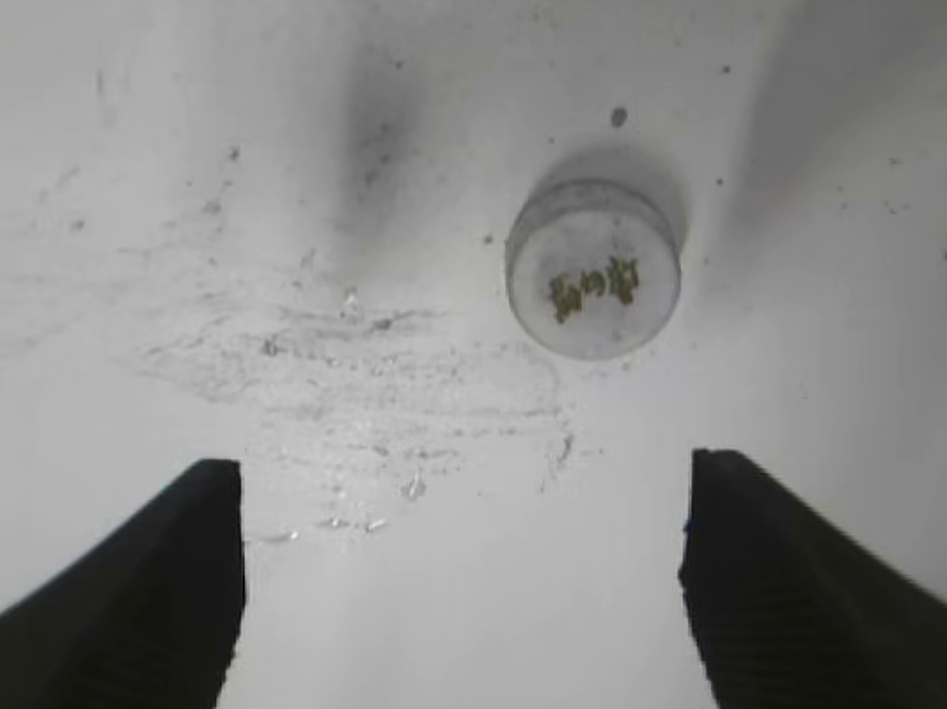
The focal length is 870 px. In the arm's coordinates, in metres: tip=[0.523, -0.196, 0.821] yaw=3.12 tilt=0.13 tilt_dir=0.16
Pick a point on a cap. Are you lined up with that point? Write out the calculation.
Cap: at (594, 268)
Going straight down, the gripper lands at: (496, 358)
Offset right in the image ≈ 0.016 m
Offset up in the image ≈ 0.024 m
Image right, in the arm's axes = (cos(yaw), sin(yaw)) = (cos(3.12), sin(3.12)) = (-1.000, 0.022)
Image up, in the arm's axes = (-sin(yaw), cos(yaw)) = (-0.022, -1.000)
Move = offset right × image right + offset up × image up = 0.016 × (-1.000, 0.022) + 0.024 × (-0.022, -1.000) = (-0.017, -0.024) m
Goal = tip + move = (0.523, -0.196) + (-0.017, -0.024) = (0.506, -0.220) m
Distance to move = √((-0.017)² + (-0.024)²) = 0.029 m
Lined up (within 0.02 m)? 0.029 ≥ 0.02, so no
